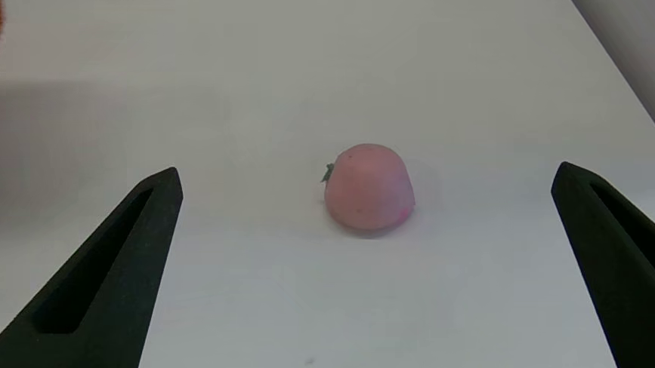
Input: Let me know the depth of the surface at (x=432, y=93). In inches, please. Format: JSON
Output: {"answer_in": 18.0}
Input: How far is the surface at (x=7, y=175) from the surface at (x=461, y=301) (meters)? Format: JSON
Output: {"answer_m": 0.355}
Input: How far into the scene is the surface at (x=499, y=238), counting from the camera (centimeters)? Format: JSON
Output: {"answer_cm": 33.3}
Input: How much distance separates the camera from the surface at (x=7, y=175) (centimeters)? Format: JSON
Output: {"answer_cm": 38.1}
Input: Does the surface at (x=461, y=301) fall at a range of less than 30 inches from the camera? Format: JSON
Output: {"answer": true}
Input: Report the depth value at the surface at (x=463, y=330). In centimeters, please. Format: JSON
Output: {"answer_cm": 28.3}
